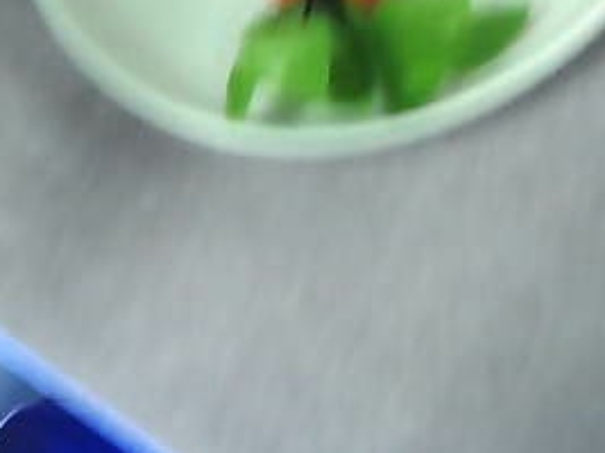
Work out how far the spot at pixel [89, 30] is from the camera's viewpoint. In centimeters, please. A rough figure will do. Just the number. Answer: 33
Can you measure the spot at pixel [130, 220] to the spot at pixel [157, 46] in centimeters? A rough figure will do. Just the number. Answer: 6
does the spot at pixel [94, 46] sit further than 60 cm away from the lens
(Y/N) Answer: N
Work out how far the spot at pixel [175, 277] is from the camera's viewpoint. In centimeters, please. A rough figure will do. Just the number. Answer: 32
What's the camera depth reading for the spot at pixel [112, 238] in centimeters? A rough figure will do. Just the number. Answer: 32
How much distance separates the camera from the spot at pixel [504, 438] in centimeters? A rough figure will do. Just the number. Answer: 29
